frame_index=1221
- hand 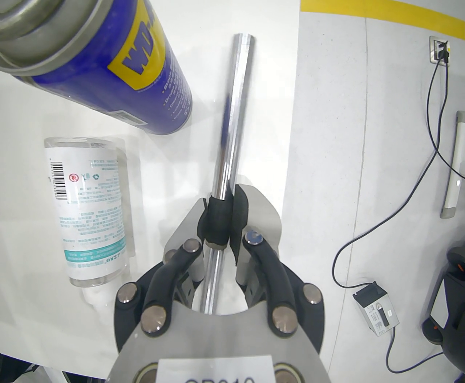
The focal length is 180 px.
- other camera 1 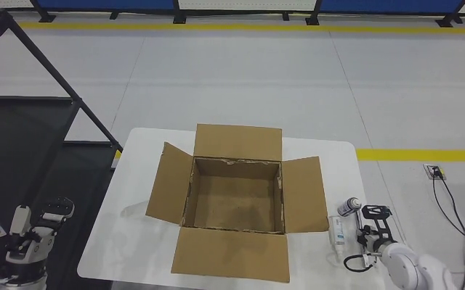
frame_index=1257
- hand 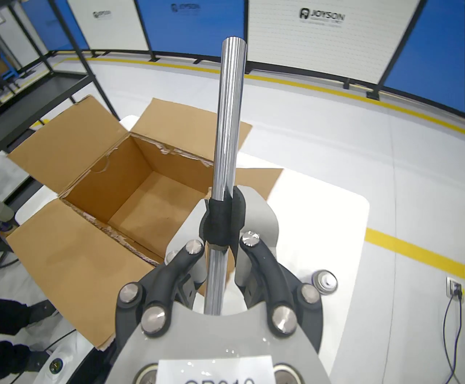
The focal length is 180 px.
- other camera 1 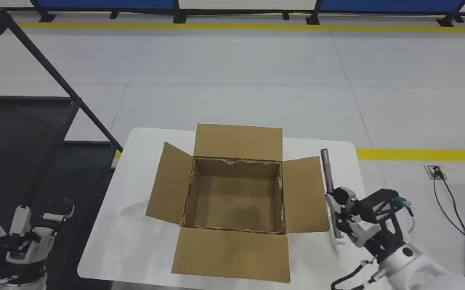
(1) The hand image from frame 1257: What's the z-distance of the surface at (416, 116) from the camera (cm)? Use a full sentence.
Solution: The camera is separated from the surface at (416, 116) by 159.2 cm.
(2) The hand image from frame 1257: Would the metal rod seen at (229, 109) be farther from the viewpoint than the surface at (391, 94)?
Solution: No.
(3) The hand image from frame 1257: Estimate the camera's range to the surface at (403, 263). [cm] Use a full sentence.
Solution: Looking through the camera, the surface at (403, 263) is about 91.5 cm away.
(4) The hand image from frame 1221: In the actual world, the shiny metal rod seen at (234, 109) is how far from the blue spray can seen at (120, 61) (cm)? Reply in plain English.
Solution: Straight-line distance, the shiny metal rod seen at (234, 109) to the blue spray can seen at (120, 61): 8.3 cm.
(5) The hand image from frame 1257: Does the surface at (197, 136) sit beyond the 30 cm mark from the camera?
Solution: Yes.
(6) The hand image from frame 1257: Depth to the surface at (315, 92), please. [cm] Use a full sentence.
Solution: The picture puts the surface at (315, 92) at a depth of 187.7 cm.
